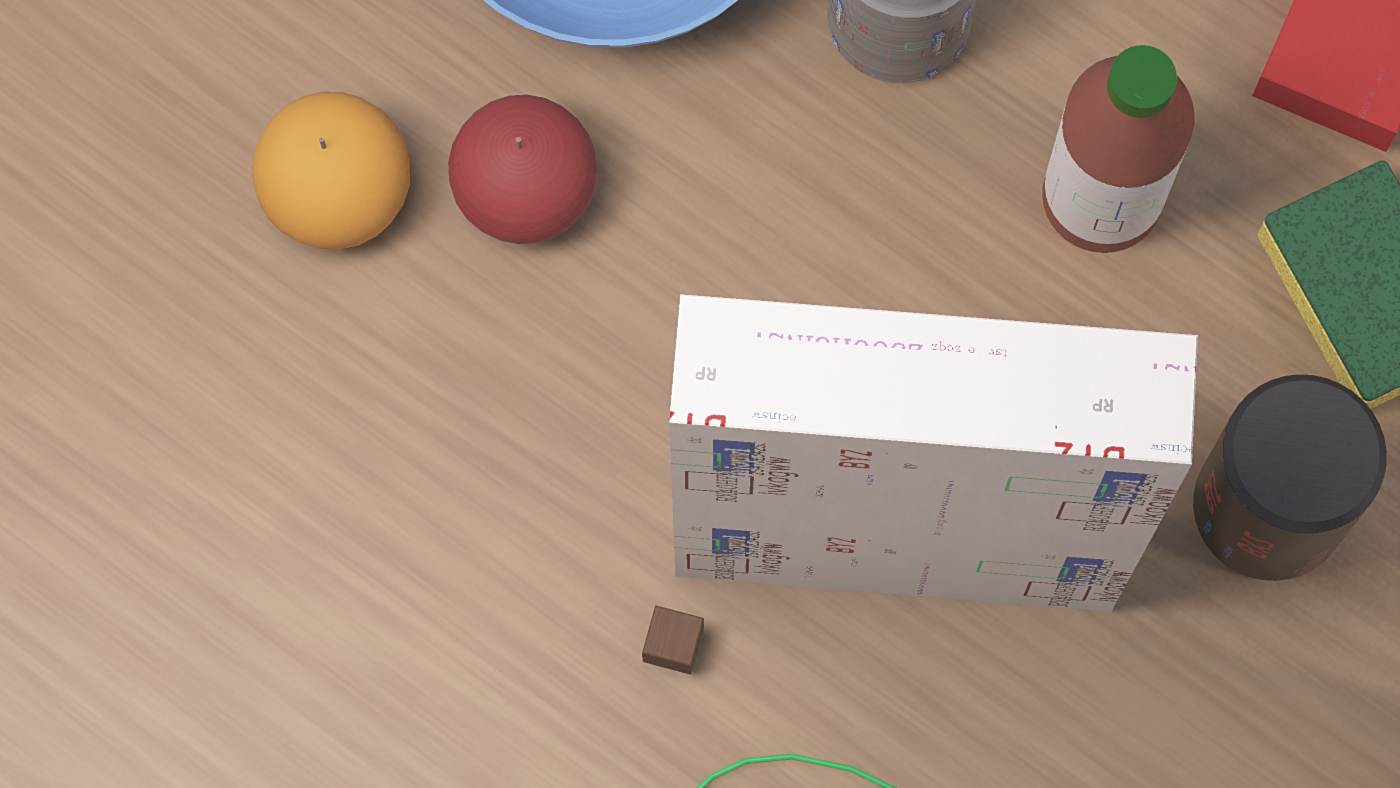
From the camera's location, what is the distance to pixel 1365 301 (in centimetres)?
169.5

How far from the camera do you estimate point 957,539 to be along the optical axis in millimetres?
1564

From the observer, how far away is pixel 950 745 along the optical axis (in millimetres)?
1667

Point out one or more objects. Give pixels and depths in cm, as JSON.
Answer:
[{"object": "box", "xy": [923, 450], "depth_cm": 141.8}, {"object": "bottle", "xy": [1118, 150], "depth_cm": 160.8}]

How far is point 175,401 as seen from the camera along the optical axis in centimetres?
171.2

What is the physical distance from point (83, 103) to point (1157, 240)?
21.08 inches

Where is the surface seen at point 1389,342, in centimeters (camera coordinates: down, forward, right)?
(-2.5, 168.9, 33.0)

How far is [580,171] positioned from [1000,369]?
1.113ft

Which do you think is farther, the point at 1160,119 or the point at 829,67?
the point at 829,67

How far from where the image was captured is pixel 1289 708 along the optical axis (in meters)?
1.67

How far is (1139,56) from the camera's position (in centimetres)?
157.9

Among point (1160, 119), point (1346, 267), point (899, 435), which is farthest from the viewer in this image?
point (1346, 267)

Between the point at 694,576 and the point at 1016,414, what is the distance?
1.032ft

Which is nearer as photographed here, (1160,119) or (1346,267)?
(1160,119)

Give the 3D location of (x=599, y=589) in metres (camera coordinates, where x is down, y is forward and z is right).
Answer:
(0.093, 1.687, -0.048)

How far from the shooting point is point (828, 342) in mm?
1417

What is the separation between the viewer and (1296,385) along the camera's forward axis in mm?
1599

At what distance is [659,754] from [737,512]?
170mm
